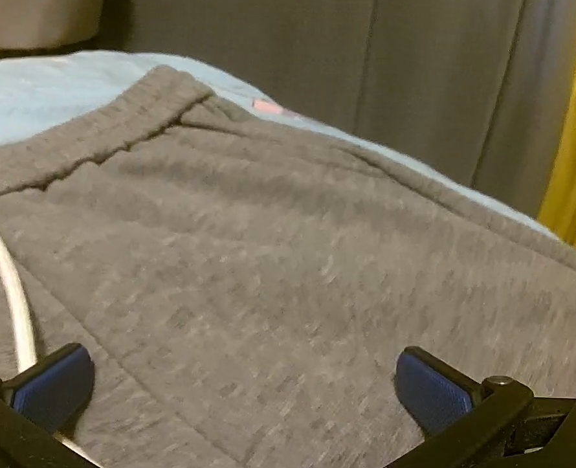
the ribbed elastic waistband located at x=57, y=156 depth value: 23.6 cm
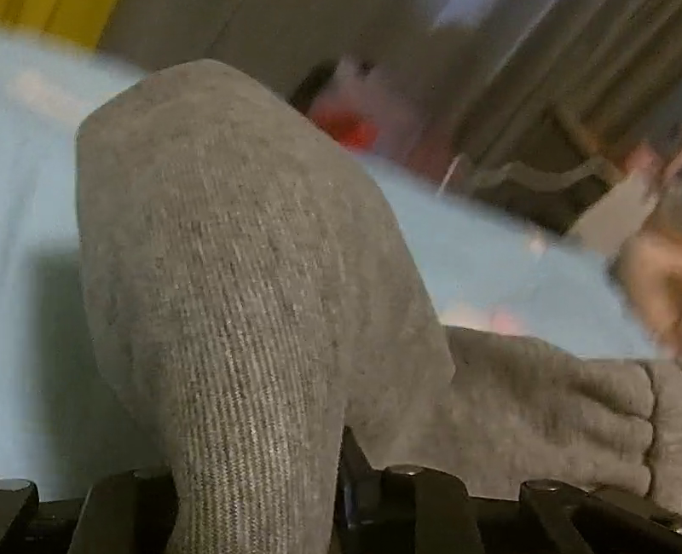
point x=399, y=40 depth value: 132.8 cm
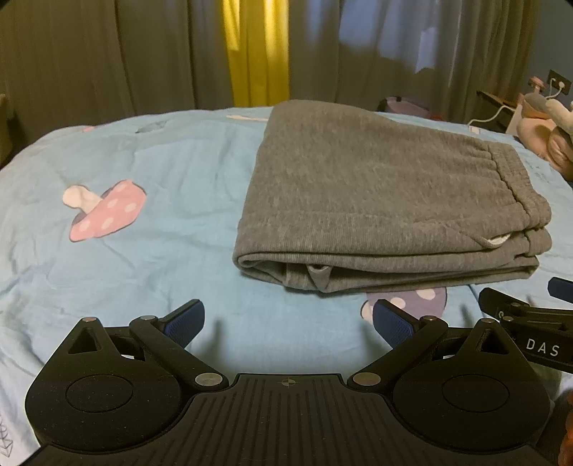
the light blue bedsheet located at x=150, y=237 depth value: 23.5 cm
